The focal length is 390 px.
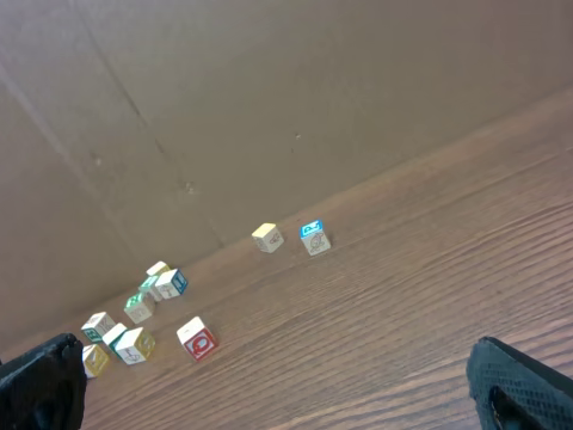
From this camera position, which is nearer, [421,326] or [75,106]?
[421,326]

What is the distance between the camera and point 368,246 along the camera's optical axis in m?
0.461

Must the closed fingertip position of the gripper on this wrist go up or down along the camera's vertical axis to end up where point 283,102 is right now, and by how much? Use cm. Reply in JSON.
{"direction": "up", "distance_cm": 20.2}

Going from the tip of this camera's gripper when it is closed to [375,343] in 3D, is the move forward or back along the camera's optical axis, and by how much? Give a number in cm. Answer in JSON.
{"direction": "forward", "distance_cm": 23.8}

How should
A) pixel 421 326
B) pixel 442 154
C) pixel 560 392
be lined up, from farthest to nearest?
pixel 442 154
pixel 421 326
pixel 560 392

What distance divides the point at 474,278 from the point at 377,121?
32.0cm

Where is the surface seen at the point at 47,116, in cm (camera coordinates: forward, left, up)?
(56.8, 35.5, 14.6)

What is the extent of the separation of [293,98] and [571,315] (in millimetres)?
432

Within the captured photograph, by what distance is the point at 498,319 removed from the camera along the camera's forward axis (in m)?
0.296

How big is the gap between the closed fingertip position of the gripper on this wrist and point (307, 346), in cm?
28.8

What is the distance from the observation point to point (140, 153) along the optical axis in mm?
597

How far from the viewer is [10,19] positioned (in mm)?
514

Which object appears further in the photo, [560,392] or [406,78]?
[406,78]

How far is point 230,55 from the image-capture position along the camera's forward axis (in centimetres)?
54.3

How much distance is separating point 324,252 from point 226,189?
0.704ft

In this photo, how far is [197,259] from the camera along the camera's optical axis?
67.0cm

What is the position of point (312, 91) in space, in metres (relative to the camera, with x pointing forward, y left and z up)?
(0.569, -0.038, 0.182)

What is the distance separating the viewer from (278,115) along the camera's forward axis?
0.581 metres

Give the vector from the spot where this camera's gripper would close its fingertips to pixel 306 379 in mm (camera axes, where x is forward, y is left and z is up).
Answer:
(240, -17, -107)

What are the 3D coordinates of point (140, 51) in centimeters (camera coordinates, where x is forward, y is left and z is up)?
(53.6, 20.4, 22.8)

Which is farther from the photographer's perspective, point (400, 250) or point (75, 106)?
point (75, 106)

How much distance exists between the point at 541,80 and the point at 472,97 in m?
0.105

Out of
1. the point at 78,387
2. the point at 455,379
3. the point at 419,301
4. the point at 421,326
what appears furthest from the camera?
the point at 419,301

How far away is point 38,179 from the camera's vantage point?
0.610 metres

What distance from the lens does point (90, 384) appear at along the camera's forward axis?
0.489 m

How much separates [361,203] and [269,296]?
197mm

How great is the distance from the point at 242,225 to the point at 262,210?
0.137 ft
